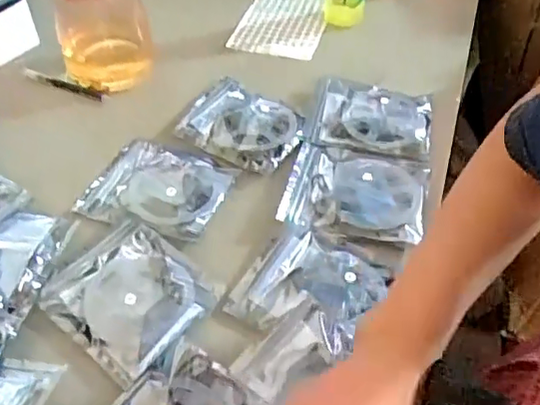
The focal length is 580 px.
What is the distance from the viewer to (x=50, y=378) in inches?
18.22

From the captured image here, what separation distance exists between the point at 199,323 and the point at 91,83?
1.312 ft

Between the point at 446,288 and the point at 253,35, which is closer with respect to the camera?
the point at 446,288

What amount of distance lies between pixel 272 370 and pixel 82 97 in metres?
0.474

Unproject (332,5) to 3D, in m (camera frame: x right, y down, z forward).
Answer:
(0.093, -0.293, 0.859)

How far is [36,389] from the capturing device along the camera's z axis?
0.451 m

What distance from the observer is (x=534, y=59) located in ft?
3.254

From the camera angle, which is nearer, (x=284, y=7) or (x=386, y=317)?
(x=386, y=317)

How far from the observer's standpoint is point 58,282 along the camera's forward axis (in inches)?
21.82

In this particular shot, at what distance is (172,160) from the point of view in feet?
2.175

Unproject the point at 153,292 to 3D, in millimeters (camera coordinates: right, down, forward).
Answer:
(-108, 83, 535)

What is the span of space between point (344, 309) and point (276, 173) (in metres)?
0.197

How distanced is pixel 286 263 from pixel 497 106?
677mm

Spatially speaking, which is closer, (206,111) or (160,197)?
(160,197)

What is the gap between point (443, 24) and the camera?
97.7 cm

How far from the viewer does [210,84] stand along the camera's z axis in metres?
0.774

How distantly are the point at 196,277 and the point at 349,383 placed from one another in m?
0.217

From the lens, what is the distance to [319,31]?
874 millimetres

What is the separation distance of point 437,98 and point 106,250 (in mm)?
434

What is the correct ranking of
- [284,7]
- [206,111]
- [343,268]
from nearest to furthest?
[343,268] < [206,111] < [284,7]

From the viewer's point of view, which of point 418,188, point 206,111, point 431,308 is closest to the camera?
point 431,308

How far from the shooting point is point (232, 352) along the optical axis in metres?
0.499

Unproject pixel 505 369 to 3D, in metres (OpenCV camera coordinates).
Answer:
(0.166, 0.118, 0.409)
